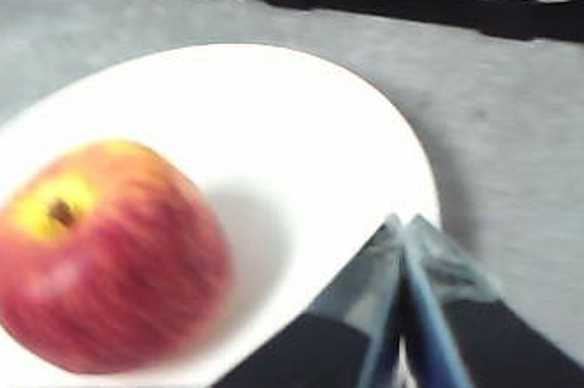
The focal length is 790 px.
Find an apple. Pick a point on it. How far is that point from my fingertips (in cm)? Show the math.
Where the fingertips would meet: at (403, 240), depth: about 13.4 cm
Apple: at (102, 264), depth: about 22.4 cm
Ahead = object depth - fingertip depth = 22.4 - 13.4 = 9.0 cm
Right of the fingertips: about -8.5 cm
Down from the fingertips: about 2.4 cm
Distance = sqrt(ahead^2 + right^2 + down^2) = sqrt(9.0^2 + (-8.5)^2 + 2.4^2) = 12.6 cm
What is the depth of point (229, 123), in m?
0.33
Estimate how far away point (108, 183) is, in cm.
23.7
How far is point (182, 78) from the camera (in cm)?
33.4
